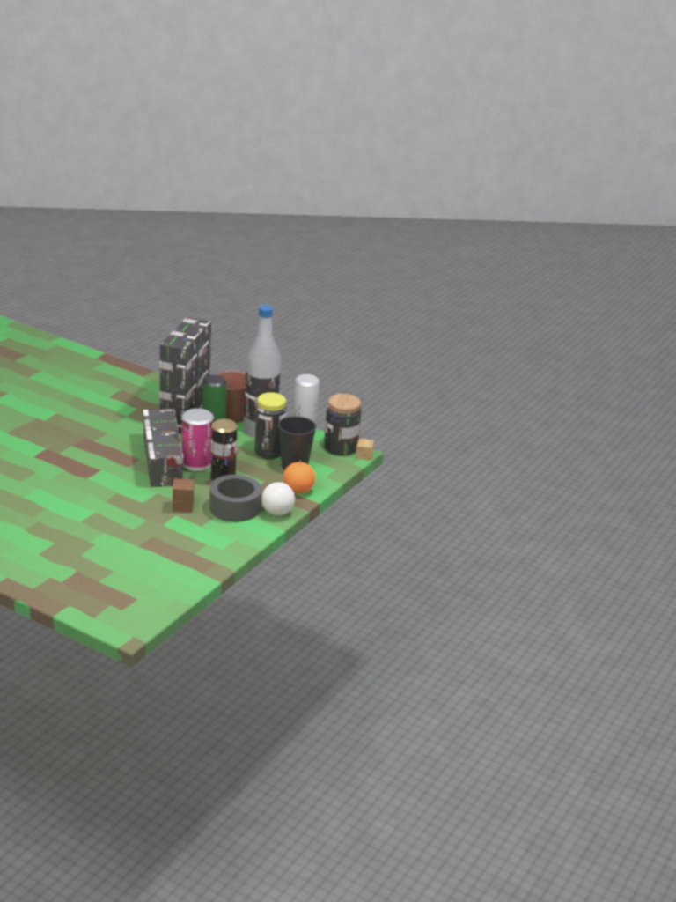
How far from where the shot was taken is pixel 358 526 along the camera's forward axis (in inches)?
155.31

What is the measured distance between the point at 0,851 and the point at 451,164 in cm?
415.8

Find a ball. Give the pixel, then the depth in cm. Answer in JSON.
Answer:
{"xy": [278, 499], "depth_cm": 270.0}

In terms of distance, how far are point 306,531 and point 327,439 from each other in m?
0.98

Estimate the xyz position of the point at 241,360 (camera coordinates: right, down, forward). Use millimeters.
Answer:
(-347, -324, 4838)

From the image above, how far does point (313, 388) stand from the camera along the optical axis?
9.758 feet

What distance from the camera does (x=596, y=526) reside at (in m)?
4.03

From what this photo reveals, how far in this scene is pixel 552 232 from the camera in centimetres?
620.6

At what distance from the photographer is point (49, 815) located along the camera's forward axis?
9.448 feet

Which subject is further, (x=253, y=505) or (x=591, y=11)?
(x=591, y=11)

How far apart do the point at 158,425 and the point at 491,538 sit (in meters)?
1.38

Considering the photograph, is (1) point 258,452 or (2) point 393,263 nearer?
(1) point 258,452

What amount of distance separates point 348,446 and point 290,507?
0.29 metres

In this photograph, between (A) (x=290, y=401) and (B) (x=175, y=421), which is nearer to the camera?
(B) (x=175, y=421)

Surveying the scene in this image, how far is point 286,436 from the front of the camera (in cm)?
283.8

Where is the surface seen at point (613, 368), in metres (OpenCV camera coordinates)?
(1.024, -0.305, 4.993)

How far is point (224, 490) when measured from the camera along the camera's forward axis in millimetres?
2766

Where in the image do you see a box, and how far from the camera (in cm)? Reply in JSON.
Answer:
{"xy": [185, 366], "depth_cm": 292.1}

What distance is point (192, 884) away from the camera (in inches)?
107.95
